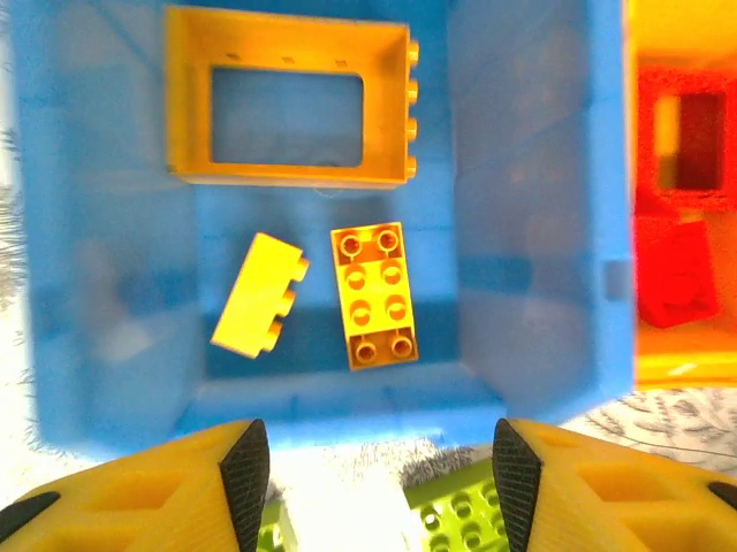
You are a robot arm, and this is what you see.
### How much further along its pointing direction must the tool tip go to reach the level of the large blue plastic bin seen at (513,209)?
A) 161 mm B) 90 mm
B

### How much further along its pointing direction must the tool tip go to reach the level of the red lego seen at (705,163)?
A) 231 mm B) 66 mm C) 100 mm D) 152 mm
D

### Is the large blue plastic bin leftward or rightward of the gripper?
A) left B) right
B

